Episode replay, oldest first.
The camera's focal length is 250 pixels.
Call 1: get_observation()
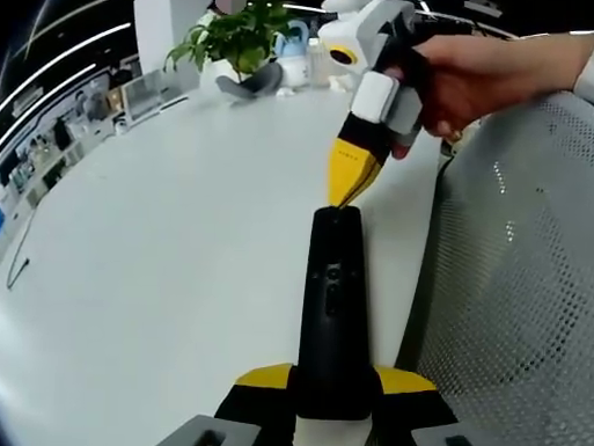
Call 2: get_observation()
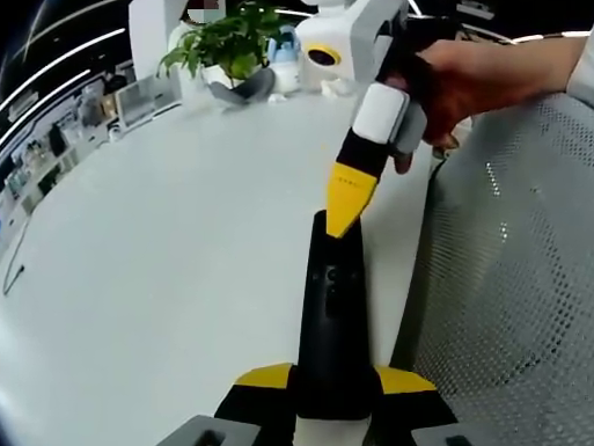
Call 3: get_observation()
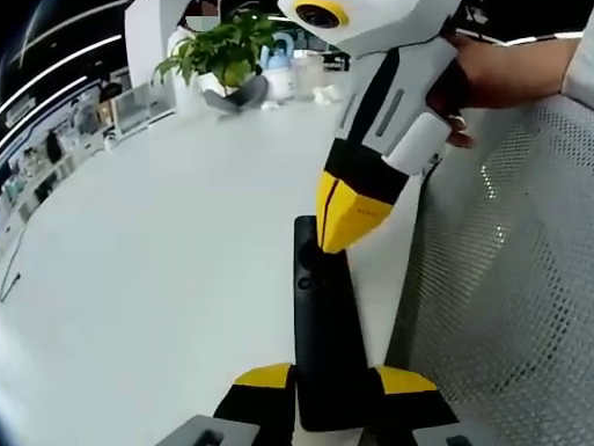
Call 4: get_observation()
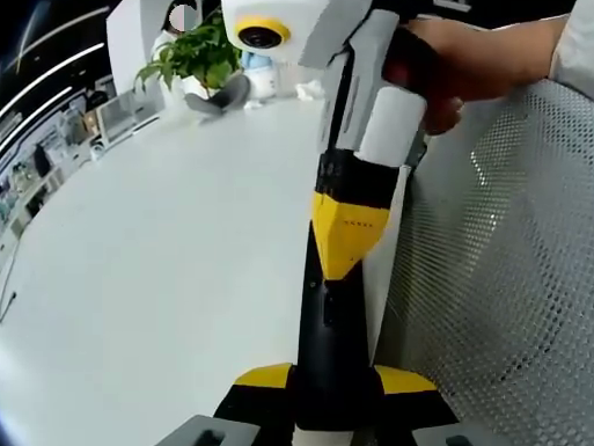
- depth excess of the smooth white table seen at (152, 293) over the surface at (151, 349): 38 mm.
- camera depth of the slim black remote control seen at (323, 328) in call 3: 118 mm.
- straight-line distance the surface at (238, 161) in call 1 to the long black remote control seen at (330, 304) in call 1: 242 mm.
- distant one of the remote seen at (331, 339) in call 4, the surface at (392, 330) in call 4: The surface at (392, 330) in call 4.
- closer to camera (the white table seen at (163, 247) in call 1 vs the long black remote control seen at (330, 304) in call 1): The long black remote control.
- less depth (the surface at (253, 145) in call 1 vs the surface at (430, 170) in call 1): The surface at (430, 170) in call 1.
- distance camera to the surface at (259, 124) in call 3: 466 mm.
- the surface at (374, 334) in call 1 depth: 128 mm.
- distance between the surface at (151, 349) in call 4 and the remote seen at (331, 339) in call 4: 133 mm.
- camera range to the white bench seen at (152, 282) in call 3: 184 mm.
